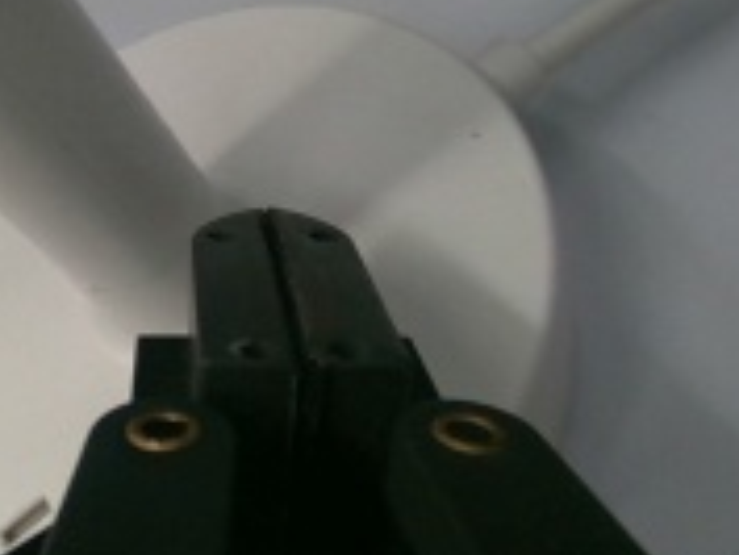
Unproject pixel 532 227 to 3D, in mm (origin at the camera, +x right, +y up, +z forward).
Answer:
(20, 7, 122)

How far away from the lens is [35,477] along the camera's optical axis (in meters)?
0.120

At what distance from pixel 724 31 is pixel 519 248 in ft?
0.233

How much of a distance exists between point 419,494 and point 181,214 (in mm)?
51

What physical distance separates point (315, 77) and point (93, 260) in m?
0.053

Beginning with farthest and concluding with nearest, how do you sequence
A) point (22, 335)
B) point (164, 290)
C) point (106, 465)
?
point (22, 335), point (164, 290), point (106, 465)

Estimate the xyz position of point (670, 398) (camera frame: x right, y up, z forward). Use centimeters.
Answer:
(4.0, -1.6, 13.9)

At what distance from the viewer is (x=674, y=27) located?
0.168 m

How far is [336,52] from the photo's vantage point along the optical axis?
0.474 ft

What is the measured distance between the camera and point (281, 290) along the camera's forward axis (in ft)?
0.280

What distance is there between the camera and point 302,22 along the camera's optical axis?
15.0 cm

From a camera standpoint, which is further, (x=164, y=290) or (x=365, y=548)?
(x=164, y=290)

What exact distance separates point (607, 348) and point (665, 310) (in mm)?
10

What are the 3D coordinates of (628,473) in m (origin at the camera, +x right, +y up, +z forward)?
(0.034, -0.026, 0.136)

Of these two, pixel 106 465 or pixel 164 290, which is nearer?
pixel 106 465

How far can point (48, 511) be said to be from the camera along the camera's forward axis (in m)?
0.114

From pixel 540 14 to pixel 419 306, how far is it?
8.2cm

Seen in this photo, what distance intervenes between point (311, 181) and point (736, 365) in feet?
0.208

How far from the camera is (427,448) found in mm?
68

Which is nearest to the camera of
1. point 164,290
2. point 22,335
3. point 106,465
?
point 106,465

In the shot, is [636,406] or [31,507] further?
[636,406]

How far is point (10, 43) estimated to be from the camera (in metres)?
0.078

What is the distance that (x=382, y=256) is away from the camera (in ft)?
0.408
